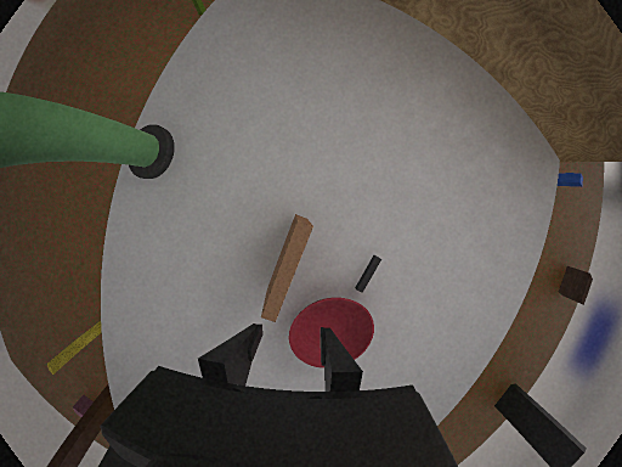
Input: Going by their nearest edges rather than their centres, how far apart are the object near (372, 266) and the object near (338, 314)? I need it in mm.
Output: 22
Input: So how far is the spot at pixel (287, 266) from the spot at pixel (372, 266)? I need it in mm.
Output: 160
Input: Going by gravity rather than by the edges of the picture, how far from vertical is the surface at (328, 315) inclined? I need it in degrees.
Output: 90
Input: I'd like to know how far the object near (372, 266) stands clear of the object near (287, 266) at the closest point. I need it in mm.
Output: 116
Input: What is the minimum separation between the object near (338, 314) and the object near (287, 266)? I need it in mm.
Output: 35
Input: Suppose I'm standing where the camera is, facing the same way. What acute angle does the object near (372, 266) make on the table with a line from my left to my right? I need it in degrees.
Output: 62
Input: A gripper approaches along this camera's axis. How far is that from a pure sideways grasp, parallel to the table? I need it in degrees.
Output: 80
